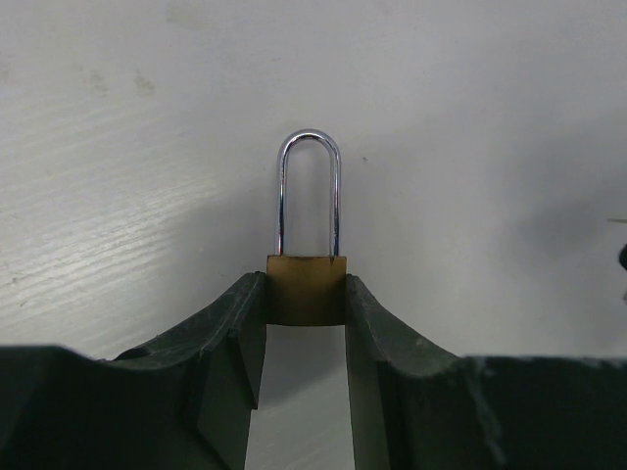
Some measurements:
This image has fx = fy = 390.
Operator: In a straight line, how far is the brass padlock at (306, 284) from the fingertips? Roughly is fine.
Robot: 1 cm
